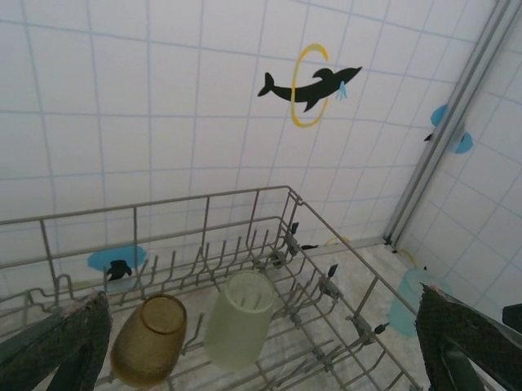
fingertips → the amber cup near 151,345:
25.6 centimetres
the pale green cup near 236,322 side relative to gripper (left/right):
left
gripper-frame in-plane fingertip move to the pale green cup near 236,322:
left by 2.7 centimetres and down by 20.1 centimetres
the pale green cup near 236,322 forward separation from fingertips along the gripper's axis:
17.0 centimetres
